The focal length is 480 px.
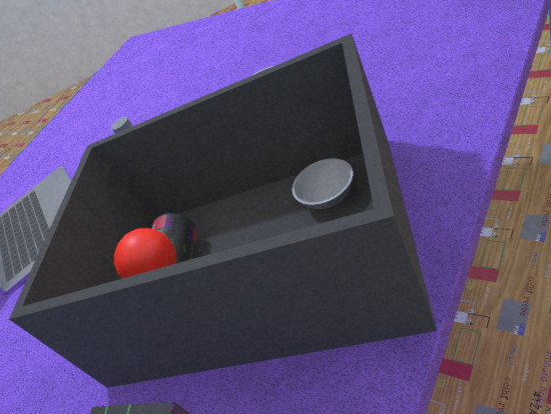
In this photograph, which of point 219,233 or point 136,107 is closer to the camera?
point 219,233

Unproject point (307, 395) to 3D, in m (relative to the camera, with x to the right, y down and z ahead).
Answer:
(0.032, 0.188, 0.480)

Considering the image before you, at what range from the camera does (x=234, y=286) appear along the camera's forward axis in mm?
431

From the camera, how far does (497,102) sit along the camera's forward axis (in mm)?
654

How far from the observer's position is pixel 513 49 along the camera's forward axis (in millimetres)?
713

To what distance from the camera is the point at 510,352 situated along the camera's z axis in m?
1.140

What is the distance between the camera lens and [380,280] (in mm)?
421

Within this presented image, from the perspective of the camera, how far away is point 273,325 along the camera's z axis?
47.5cm

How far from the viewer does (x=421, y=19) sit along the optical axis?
0.868 m

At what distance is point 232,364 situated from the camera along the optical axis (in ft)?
1.751

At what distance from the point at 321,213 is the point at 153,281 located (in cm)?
28.0

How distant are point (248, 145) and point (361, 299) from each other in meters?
0.313

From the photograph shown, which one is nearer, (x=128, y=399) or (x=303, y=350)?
(x=303, y=350)

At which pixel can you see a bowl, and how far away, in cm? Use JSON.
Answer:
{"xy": [323, 183], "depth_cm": 67.1}

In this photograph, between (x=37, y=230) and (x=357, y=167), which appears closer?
(x=357, y=167)

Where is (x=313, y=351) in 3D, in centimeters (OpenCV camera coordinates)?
(4.0, 15.2, 50.9)

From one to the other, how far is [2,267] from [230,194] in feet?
1.620

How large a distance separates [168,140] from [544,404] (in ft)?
3.089
